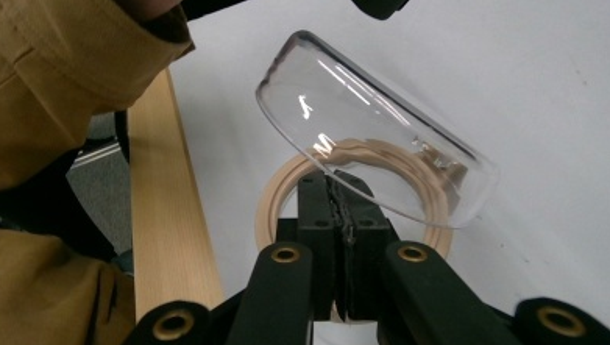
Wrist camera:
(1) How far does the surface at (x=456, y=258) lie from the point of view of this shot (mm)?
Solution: 210 millimeters.
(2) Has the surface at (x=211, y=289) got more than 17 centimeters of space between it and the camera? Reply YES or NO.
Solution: YES
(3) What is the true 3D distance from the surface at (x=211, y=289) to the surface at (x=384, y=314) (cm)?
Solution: I'd say 18.8 centimeters.
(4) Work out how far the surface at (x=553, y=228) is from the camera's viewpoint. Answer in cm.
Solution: I'd say 21.0 centimeters.
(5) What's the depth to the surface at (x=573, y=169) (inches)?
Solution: 9.1 inches from the camera.
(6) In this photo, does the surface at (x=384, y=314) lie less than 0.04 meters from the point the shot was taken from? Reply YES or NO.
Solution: NO
